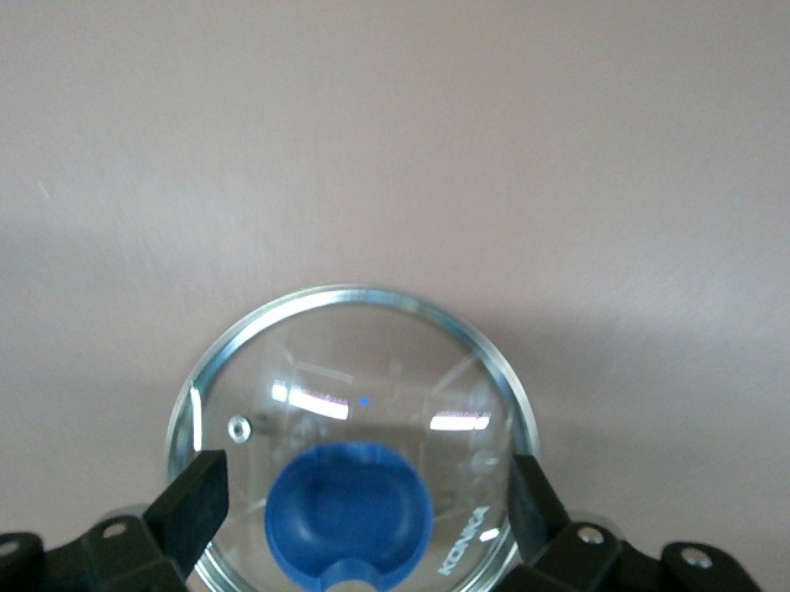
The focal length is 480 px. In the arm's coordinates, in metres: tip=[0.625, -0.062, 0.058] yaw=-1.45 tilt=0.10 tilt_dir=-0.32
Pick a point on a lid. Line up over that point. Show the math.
Lid: at (368, 419)
Going straight down, the gripper lands at: (369, 468)
Gap right in the image ≈ -0.001 m
Gap up in the image ≈ 0.007 m
Image right, in the arm's axes = (cos(yaw), sin(yaw)) = (cos(-1.45), sin(-1.45)) = (0.121, -0.993)
Image up, in the arm's axes = (-sin(yaw), cos(yaw)) = (0.993, 0.121)
Move = gap right × image right + gap up × image up = -0.001 × (0.121, -0.993) + 0.007 × (0.993, 0.121) = (0.007, 0.002) m
Goal = tip + move = (0.625, -0.062) + (0.007, 0.002) = (0.632, -0.060) m
Distance to move = √(0.007² + 0.002²) = 0.007 m
Already lined up (within 0.02 m)? 0.007 < 0.02, so yes
